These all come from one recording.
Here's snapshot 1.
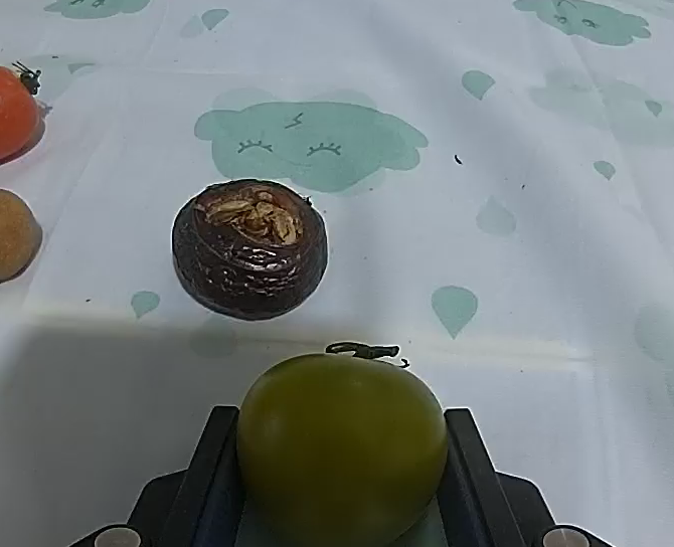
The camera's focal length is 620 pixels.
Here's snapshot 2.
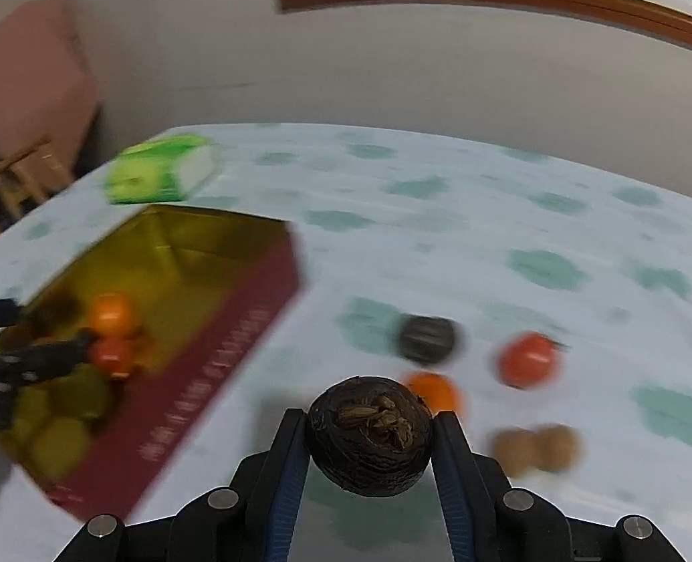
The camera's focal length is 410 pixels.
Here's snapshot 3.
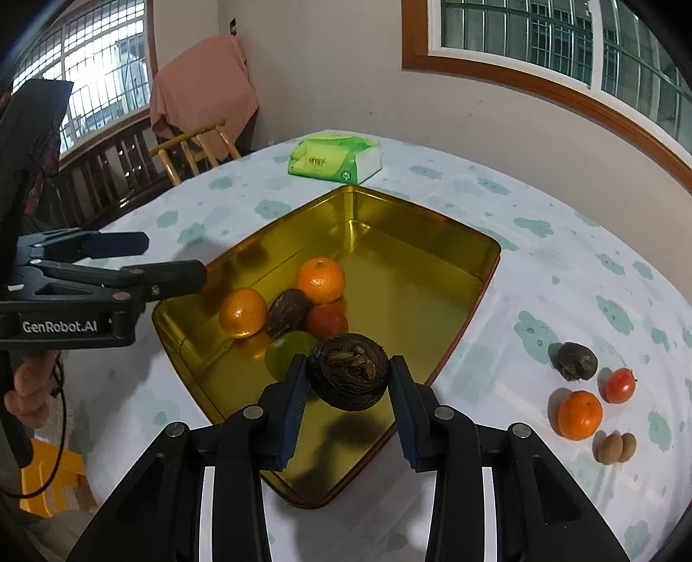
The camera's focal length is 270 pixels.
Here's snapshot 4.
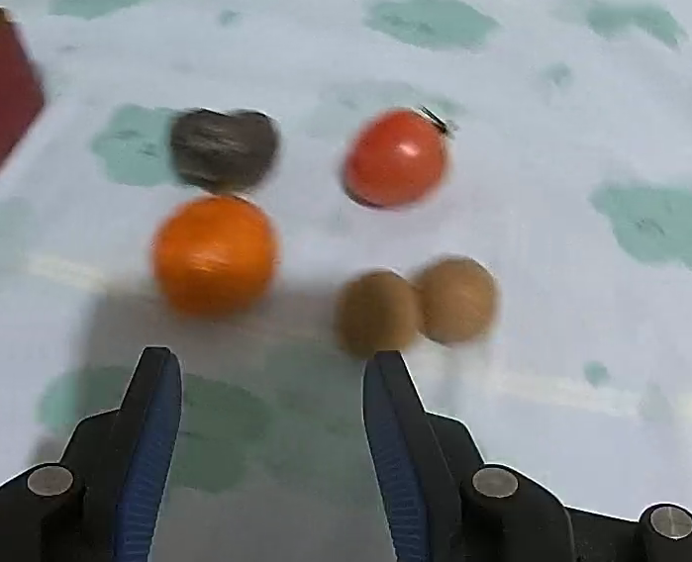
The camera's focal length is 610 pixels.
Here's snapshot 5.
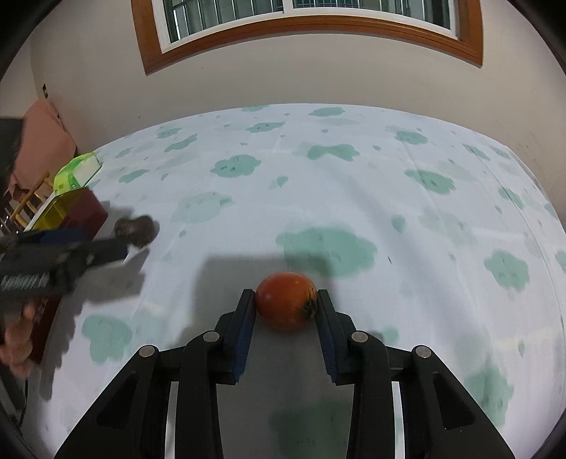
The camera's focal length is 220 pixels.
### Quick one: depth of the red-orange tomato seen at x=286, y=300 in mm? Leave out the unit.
103

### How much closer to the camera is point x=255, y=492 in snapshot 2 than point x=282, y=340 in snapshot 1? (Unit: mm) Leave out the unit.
67

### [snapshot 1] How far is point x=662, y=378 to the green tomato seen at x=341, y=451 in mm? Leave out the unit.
89

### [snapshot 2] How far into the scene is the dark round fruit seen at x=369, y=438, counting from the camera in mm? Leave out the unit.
103

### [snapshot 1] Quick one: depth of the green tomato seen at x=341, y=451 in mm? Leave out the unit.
97

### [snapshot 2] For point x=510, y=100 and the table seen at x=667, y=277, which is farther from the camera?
point x=510, y=100

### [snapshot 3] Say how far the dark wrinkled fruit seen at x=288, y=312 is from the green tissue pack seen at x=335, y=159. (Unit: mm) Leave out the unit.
276

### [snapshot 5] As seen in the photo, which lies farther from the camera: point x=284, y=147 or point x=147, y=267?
point x=284, y=147

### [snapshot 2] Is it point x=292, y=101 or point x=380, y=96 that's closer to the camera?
point x=380, y=96

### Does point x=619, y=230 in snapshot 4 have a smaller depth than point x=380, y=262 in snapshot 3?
yes

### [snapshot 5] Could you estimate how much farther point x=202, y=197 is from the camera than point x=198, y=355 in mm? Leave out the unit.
146

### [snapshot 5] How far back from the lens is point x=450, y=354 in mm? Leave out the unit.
90

